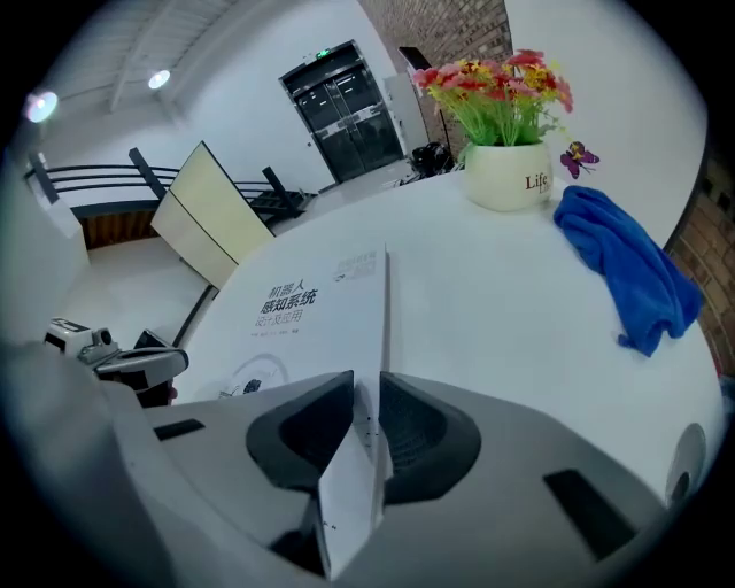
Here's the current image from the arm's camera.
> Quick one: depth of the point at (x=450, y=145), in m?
~1.948 meters.
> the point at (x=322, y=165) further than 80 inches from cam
Yep.
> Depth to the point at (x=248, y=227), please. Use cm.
~188.4 centimeters.
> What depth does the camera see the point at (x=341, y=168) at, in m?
~4.118 meters.
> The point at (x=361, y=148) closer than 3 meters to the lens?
Nope.
